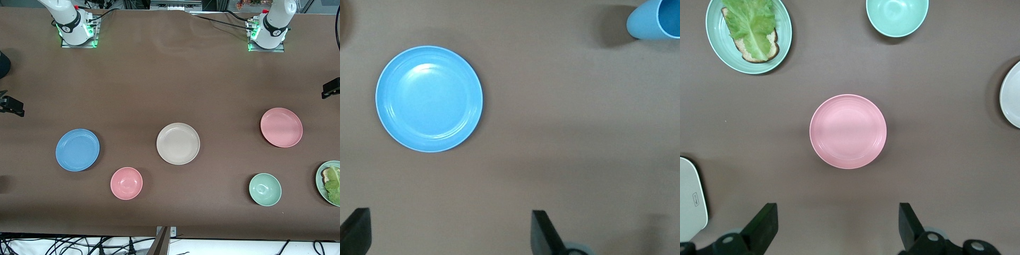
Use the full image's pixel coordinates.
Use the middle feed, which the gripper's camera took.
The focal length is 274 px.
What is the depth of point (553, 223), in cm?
57.3
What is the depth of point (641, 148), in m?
0.55
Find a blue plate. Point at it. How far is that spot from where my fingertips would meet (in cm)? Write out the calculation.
Where the fingertips would meet: pixel (453, 216), depth ≈ 16.4 cm
Blue plate: pixel (429, 98), depth ≈ 52.3 cm
Ahead = object depth − fingertip depth = 52.3 − 16.4 = 35.9 cm
Right of the fingertips ≈ -7.0 cm
Down from the fingertips ≈ -9.5 cm
Straight-line distance = √(ahead² + right² + down²) = √(35.9² + (-7.0)² + (-9.5)²) = 37.8 cm
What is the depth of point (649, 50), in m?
0.51
